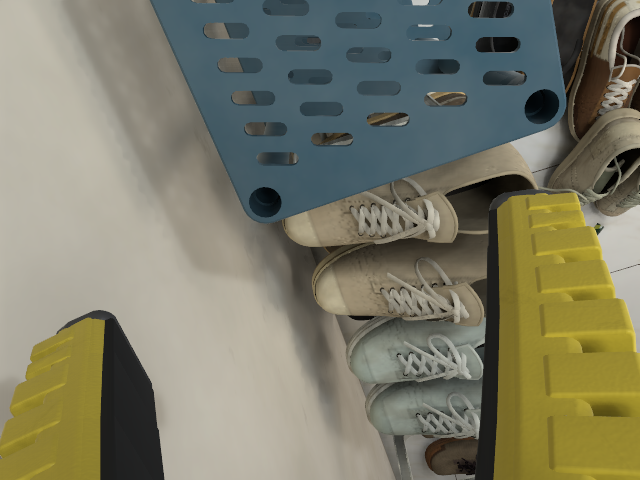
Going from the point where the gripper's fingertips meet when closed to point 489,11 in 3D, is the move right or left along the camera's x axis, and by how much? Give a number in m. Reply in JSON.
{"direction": "right", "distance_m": 0.297}

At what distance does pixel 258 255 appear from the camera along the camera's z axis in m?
0.71

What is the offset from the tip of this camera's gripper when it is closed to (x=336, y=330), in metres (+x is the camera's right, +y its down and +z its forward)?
(0.041, 0.192, 1.111)

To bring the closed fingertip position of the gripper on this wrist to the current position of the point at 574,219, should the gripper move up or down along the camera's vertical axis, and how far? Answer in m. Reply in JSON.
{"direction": "up", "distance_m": 0.021}

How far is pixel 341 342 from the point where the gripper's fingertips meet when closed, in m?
1.16

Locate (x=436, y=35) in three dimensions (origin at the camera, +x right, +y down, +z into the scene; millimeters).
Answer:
(118, -208, 551)

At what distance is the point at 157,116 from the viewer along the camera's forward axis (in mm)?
486

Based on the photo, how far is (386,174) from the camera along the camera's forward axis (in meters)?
0.36

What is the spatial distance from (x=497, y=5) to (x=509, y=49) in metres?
0.12

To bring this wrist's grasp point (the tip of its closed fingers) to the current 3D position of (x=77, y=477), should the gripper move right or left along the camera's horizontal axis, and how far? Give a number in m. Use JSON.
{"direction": "left", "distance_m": 0.035}

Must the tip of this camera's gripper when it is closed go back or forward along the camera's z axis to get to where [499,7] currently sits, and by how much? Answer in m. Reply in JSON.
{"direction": "forward", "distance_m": 0.838}

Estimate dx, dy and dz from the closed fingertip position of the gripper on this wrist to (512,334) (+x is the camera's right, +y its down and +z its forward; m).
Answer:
(0.033, -0.002, -0.054)

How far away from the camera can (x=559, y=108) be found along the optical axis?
1.139 ft

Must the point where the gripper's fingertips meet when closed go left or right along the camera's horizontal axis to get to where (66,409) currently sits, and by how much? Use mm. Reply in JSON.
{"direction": "left", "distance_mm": 45}

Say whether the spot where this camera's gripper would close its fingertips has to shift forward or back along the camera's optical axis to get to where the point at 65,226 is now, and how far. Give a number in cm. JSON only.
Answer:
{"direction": "forward", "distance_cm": 15.1}

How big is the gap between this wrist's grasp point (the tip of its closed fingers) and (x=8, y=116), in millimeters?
215

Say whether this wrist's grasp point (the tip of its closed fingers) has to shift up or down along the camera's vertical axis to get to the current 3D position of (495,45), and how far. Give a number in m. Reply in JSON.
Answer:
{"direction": "up", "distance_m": 0.380}

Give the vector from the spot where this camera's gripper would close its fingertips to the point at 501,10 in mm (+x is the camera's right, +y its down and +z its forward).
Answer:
(331, -432, 841)

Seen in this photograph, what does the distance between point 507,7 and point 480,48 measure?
89 millimetres

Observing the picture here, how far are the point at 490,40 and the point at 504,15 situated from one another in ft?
0.25
